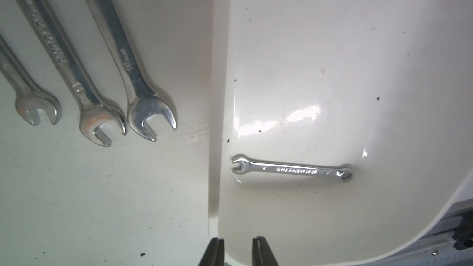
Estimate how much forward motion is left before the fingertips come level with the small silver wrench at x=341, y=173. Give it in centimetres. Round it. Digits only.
9
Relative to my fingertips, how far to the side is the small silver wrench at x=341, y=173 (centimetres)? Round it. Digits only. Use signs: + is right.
10
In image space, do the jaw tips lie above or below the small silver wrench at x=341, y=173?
below
